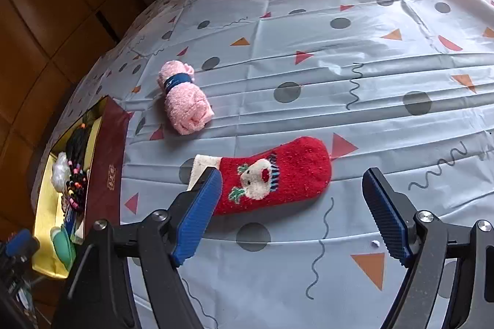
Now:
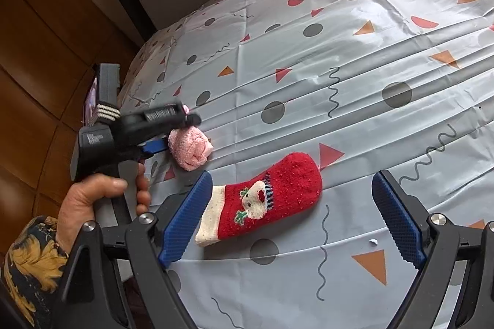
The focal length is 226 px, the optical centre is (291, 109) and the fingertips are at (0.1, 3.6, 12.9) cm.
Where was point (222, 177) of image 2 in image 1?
[219, 149]
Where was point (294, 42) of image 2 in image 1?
[319, 30]
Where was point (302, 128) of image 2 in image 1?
[317, 114]
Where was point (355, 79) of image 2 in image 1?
[377, 79]
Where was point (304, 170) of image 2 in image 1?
[317, 157]
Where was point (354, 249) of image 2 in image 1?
[355, 248]
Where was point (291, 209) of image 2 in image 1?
[296, 195]
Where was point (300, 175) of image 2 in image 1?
[312, 161]
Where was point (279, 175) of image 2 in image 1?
[288, 156]
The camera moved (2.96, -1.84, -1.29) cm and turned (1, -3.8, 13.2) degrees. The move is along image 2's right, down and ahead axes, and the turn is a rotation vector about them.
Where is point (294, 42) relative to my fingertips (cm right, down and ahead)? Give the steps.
Match in image 1: (319, 30)
Lens distortion: small
Corrected for the turn = (319, 30) rotated by (-1, 3.8, -13.2) degrees = (316, 28)
Shift in x = 316 - 294 = 22 px
Pixels from centre = 316 - 291 = 25 px
Depth = (focal length * move right - pixels from centre * move ahead) / shift = (226 * 2.96 - 25 * (-1.29)) / 22 = (668.96 - (-32.25)) / 22 = 701.21 / 22 = 31.9 cm
Right of the camera ~ 0.4 cm
Down from the camera ~ -9.8 cm
Offset = (right, down, depth) - fingertips = (0.4, -9.8, 31.9) - (0.1, 3.6, 12.9) = (0.3, -13.4, 19.0) cm
Would the fingertips close on that exact spot? no
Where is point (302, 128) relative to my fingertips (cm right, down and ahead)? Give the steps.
Match in image 1: (317, 114)
Lens distortion: small
Corrected for the turn = (317, 114) rotated by (-1, 3.8, -13.2) degrees = (333, 110)
Shift in x = 333 - 302 = 31 px
Pixels from centre = 333 - 291 = 42 px
Depth = (focal length * move right - pixels from centre * move ahead) / shift = (226 * 2.96 - 42 * (-1.29)) / 31 = (668.96 - (-54.18)) / 31 = 723.14 / 31 = 23.3 cm
Right of the camera = (x - centre x) * depth / focal length = (302 - 291) * 23.3 / 226 = 1.1 cm
Down from the camera = (y - centre y) * depth / focal length = (128 - 109) * 23.3 / 226 = 2.0 cm
Offset = (right, down, depth) - fingertips = (1.1, 2.0, 23.3) - (0.1, 3.6, 12.9) = (1.0, -1.6, 10.4) cm
Would the fingertips close on that exact spot? no
